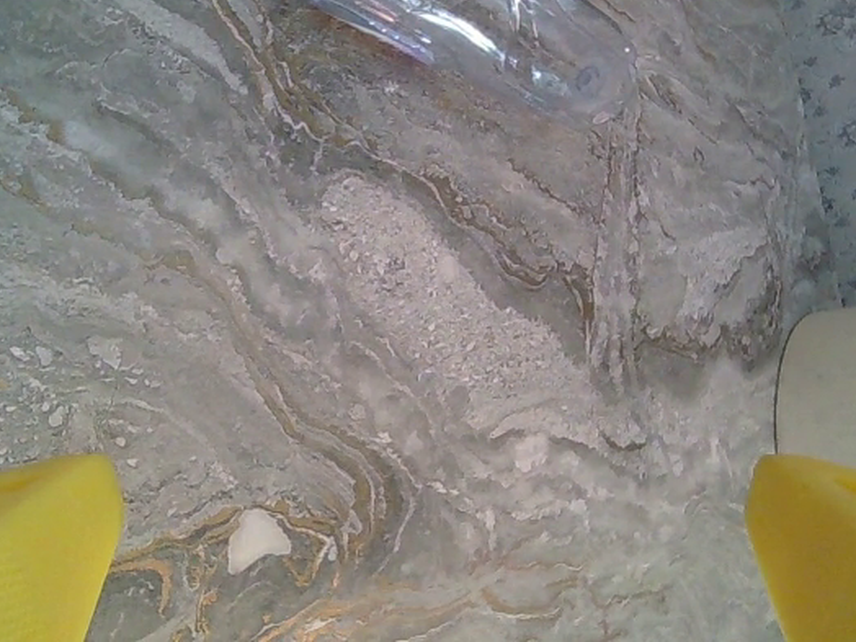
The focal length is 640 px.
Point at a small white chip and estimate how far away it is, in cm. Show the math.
Pixel: (255, 538)
Edges: (228, 547), (279, 527)
Size in pixels = sqrt((279 - 228)^2 + (547 - 527)^2) = 55 px
Real size: about 1.7 cm
Depth = focal length * real size / size in pixels = 640 * 1.7 / 55 = 19.8 cm
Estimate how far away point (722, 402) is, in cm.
40.8
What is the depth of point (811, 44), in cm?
65.8
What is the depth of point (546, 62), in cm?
26.8
